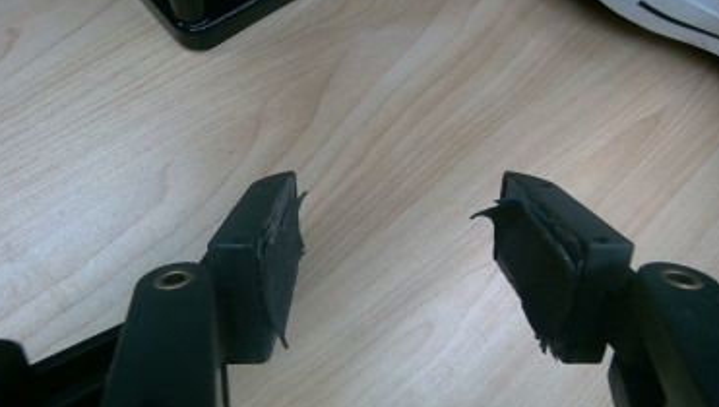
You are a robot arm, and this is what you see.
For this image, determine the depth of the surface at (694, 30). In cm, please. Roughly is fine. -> 23
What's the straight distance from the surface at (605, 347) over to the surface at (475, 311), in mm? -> 117
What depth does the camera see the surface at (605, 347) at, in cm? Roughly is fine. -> 8
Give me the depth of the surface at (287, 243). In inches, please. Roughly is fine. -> 4
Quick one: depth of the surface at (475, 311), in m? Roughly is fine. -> 0.20
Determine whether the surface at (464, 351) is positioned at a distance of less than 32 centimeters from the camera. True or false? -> true
